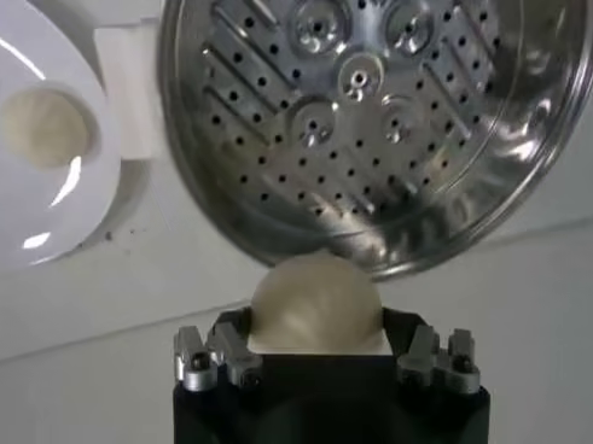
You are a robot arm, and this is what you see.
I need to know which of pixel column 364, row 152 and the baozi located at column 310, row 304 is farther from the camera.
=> Pixel column 364, row 152.
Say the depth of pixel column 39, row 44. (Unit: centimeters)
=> Around 37 centimeters.
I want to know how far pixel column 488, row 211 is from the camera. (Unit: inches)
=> Around 12 inches.
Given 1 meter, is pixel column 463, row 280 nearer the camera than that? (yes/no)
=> Yes.
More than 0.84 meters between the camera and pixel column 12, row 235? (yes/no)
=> No.
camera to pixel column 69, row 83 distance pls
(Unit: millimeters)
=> Around 388 millimeters.
